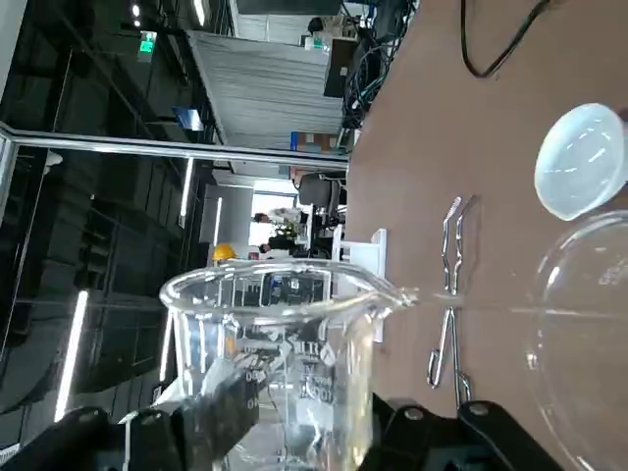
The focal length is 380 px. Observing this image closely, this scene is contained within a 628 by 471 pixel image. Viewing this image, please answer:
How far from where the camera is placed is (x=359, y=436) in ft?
0.35

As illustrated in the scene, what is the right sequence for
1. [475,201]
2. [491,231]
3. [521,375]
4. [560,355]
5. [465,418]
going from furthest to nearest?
1. [475,201]
2. [491,231]
3. [521,375]
4. [560,355]
5. [465,418]

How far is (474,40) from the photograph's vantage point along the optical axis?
1.394 ft

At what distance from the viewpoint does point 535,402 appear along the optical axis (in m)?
0.28

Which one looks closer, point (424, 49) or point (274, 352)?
point (274, 352)

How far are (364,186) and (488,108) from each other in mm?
618

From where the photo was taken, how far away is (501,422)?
0.10 metres

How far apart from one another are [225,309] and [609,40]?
29.0 cm

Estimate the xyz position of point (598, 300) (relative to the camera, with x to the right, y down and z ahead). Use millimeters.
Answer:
(172, 39, 230)

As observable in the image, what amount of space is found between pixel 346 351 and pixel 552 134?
0.23 meters

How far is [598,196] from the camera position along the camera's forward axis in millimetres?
211

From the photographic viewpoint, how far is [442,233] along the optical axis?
478 mm

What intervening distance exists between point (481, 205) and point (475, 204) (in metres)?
0.01

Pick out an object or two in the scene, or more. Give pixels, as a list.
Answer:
- small clear glass beaker [284,333]

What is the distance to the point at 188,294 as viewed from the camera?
13.3 cm

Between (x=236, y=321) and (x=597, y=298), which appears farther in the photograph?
(x=597, y=298)

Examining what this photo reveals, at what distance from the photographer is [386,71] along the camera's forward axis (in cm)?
85.1

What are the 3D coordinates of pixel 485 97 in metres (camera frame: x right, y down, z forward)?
(0.177, -0.146, 0.394)
